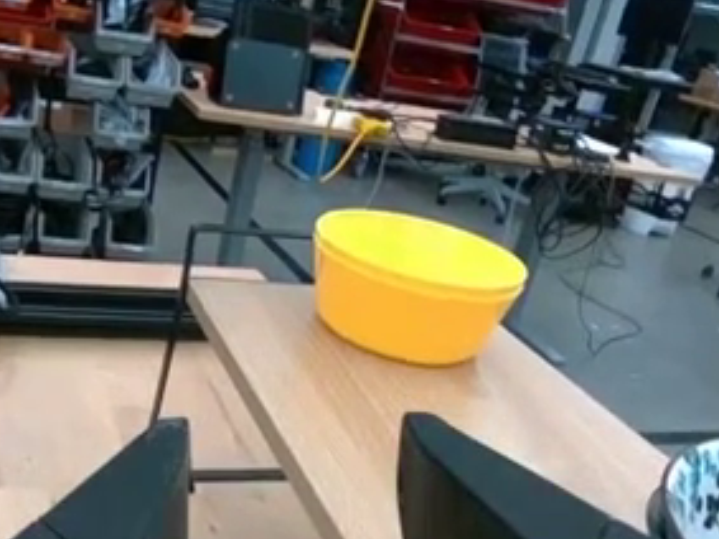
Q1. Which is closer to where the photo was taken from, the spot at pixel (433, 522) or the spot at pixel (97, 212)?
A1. The spot at pixel (433, 522).

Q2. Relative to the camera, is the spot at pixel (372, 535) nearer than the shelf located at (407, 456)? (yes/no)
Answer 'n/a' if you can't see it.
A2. No.

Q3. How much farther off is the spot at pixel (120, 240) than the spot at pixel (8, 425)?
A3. 193cm.

